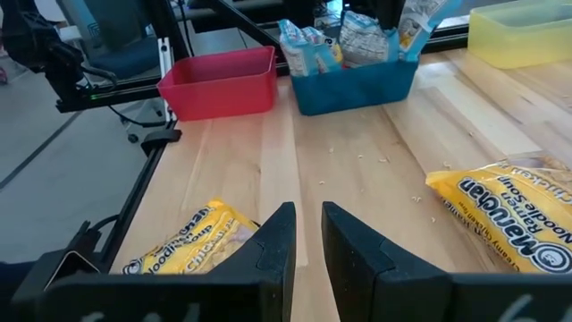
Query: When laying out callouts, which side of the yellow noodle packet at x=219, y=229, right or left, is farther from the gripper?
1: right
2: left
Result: 2
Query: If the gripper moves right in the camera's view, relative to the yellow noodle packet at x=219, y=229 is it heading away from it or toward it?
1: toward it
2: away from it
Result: 2
